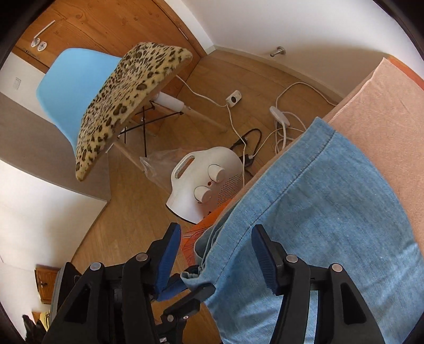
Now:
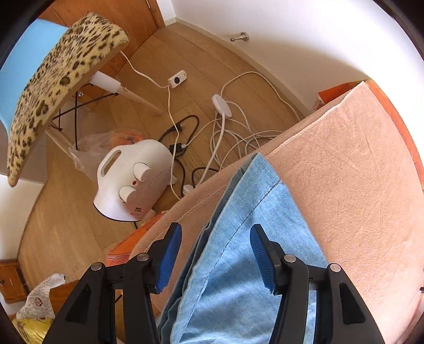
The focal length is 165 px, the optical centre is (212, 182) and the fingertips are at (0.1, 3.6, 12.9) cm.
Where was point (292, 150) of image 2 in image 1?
[346, 116]
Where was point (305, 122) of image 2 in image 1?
[349, 96]
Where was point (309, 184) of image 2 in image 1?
[367, 140]
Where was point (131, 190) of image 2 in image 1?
[206, 189]
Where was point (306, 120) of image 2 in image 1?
[349, 95]
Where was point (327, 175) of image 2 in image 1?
[379, 132]
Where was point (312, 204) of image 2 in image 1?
[374, 157]
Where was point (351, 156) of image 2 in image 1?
[393, 116]
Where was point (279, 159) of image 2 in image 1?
[338, 124]
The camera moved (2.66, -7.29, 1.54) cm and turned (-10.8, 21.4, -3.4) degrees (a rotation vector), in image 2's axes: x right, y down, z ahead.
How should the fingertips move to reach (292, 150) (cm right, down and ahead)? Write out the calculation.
Match in image 1: (346, 116)
Lens distortion: too large to triangulate
Estimated depth ≈ 17.2 cm
Right of the camera ≈ 9.3 cm
Down from the camera ≈ -3.7 cm
From the fingertips = (right, down, depth) - fingertips = (9.3, -3.7, 17.2) - (0.1, 3.6, 12.9) = (9.2, -7.3, 4.3) cm
Between the fingers? no
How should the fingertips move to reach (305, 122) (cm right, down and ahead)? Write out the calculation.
Match in image 1: (349, 96)
Lens distortion: too large to triangulate
Estimated depth ≈ 18.2 cm
Right of the camera ≈ 12.2 cm
Down from the camera ≈ -7.9 cm
From the fingertips = (right, down, depth) - fingertips = (12.2, -7.9, 18.2) - (0.1, 3.6, 12.9) = (12.1, -11.5, 5.3) cm
Between the fingers? no
